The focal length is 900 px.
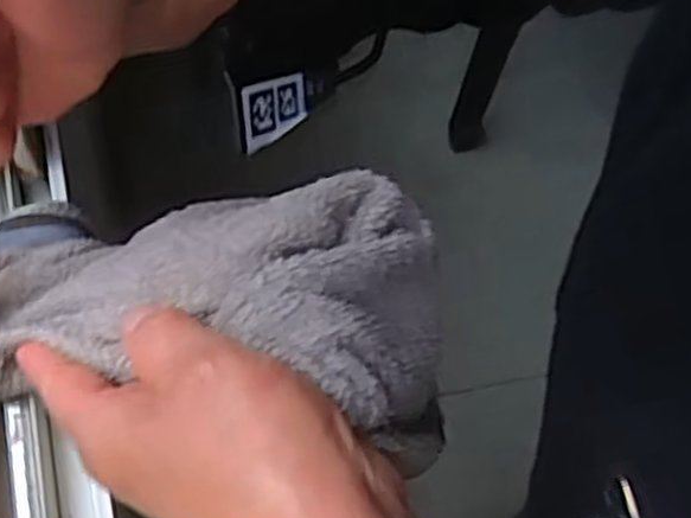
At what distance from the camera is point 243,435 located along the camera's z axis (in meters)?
0.223

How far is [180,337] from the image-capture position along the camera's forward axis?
0.247m

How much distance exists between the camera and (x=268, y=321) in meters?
0.261

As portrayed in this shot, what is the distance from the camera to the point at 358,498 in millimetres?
225

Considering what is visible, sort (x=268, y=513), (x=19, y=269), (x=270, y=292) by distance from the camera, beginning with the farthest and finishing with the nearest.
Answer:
1. (x=19, y=269)
2. (x=270, y=292)
3. (x=268, y=513)

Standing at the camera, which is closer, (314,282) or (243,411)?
(243,411)

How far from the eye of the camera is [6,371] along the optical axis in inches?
12.03

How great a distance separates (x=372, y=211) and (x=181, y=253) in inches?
2.73

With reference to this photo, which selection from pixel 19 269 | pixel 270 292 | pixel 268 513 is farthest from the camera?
pixel 19 269

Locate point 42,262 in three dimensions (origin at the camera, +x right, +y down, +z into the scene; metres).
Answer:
(-0.115, 0.001, 0.332)

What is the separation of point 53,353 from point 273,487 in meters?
0.107

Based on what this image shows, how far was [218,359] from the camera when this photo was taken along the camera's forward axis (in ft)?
0.772

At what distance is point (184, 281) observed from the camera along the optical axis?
277 millimetres

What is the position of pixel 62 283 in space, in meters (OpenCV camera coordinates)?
(-0.102, 0.009, 0.315)

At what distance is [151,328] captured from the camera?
0.259m

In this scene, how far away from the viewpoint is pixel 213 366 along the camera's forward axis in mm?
233

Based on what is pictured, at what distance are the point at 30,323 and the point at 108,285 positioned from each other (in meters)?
0.039

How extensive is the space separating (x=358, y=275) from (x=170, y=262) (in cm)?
6.1

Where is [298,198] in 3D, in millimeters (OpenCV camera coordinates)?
(-16, -20, 300)

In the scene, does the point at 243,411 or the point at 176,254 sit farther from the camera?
the point at 176,254

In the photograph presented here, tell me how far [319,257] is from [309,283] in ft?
0.037

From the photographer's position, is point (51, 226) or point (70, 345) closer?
point (70, 345)

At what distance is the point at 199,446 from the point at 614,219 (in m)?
0.162
